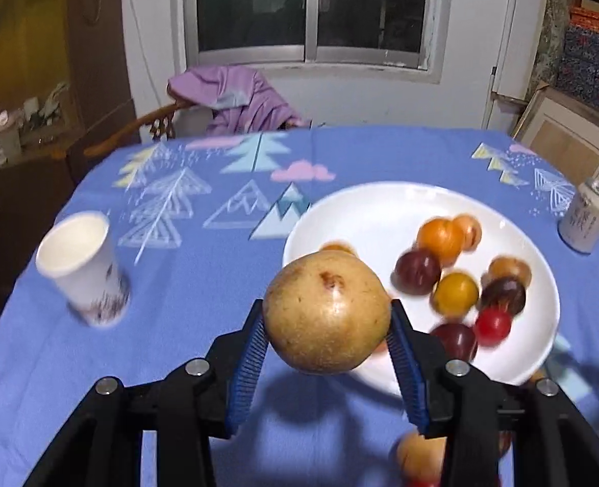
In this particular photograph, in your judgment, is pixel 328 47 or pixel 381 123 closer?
pixel 328 47

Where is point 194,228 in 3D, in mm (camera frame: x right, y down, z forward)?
(-121, -17, 350)

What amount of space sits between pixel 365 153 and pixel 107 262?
391 millimetres

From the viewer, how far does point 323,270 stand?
106mm

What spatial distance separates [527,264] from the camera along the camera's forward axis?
0.258 meters

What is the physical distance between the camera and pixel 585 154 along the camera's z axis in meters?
0.821

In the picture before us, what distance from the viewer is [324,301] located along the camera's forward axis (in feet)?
0.324

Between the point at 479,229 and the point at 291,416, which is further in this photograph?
the point at 479,229

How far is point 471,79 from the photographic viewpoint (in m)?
1.168

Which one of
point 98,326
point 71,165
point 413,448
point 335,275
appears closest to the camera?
point 335,275

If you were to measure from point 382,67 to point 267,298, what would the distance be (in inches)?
55.54

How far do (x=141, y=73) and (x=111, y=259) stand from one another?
126.2 centimetres

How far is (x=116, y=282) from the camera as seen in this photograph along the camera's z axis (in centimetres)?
23.7

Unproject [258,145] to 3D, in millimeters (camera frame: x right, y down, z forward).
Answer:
(-68, -158, 491)

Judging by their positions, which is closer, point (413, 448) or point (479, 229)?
point (413, 448)

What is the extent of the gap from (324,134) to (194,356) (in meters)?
0.420

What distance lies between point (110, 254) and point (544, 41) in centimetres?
180.3

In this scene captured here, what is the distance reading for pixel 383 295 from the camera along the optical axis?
0.352 feet

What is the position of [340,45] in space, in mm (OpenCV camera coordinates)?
(169, -888, 1204)

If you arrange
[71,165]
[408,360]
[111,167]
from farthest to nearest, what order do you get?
[71,165], [111,167], [408,360]

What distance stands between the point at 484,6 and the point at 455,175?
1.205m

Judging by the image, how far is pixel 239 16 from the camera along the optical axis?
110.9 centimetres

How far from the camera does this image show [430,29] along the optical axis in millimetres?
1107
